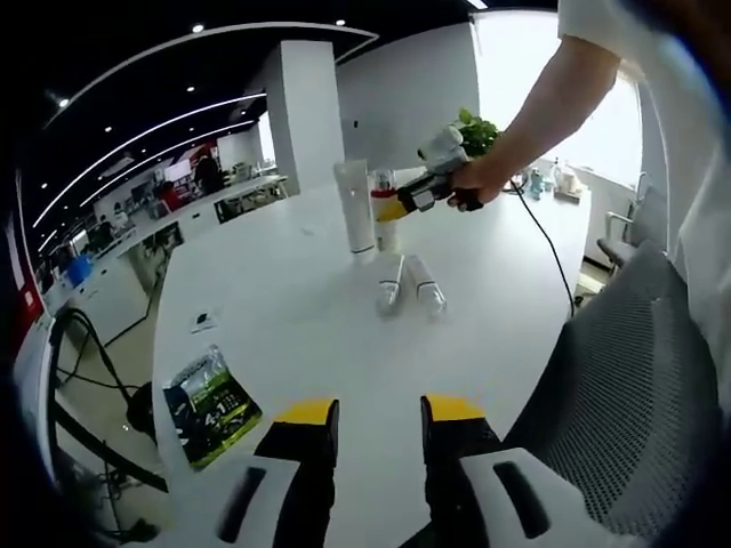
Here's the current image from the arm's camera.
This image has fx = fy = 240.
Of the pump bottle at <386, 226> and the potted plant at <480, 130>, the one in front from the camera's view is the pump bottle.
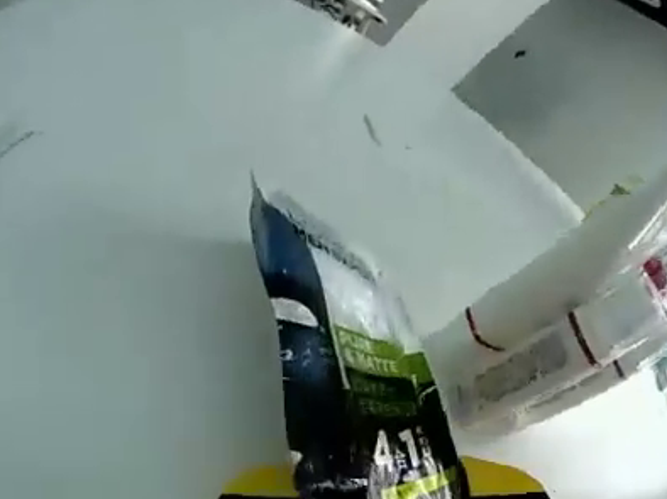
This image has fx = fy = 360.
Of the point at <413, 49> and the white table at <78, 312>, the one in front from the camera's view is the white table at <78, 312>.
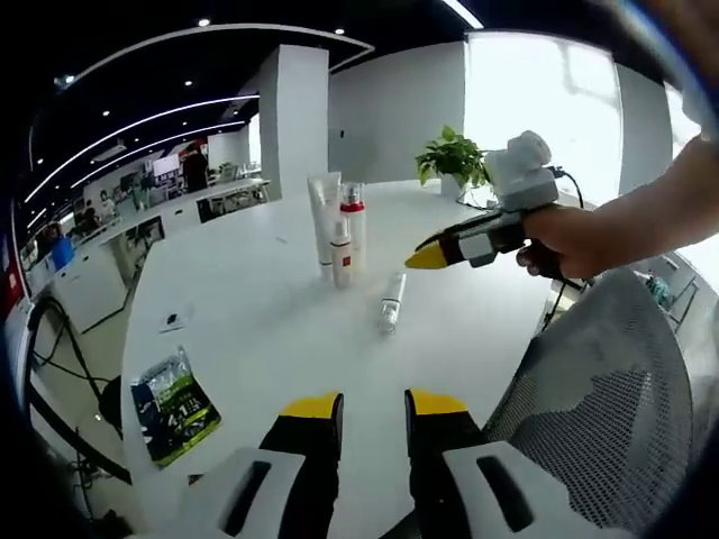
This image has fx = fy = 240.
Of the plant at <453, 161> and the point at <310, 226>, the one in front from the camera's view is the point at <310, 226>.
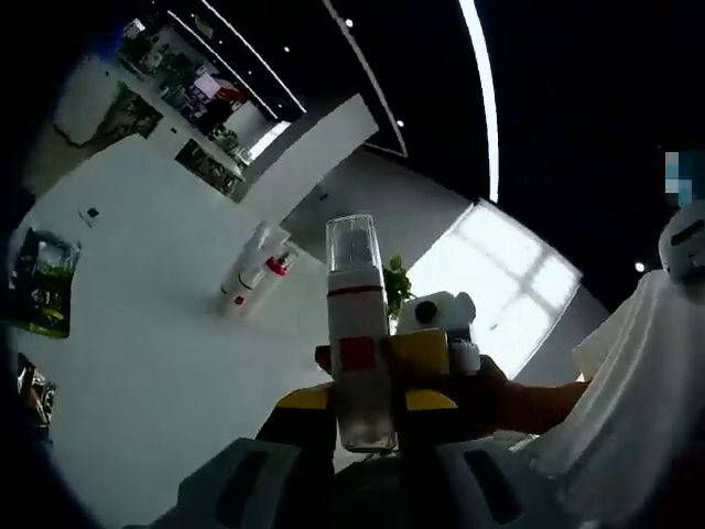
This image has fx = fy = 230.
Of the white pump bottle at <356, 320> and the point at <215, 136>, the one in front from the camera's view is the white pump bottle at <356, 320>.
